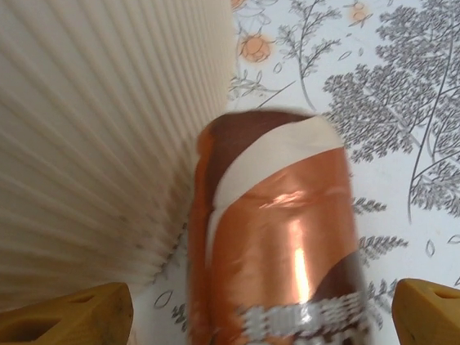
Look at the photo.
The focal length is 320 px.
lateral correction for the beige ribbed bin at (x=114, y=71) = Left.
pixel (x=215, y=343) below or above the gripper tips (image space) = Below.
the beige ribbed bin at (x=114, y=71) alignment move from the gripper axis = 3.4 cm left, 6.2 cm up.
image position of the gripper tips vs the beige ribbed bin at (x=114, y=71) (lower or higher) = Lower.
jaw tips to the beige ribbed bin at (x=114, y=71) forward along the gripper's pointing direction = 0.7 cm.
